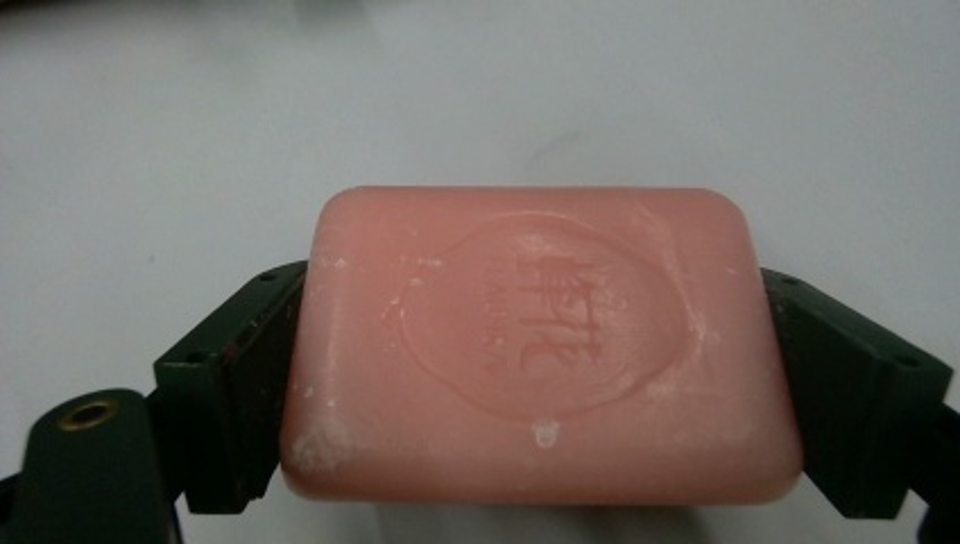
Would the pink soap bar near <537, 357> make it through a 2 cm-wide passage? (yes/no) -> No
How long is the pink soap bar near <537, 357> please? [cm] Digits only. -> 7.6
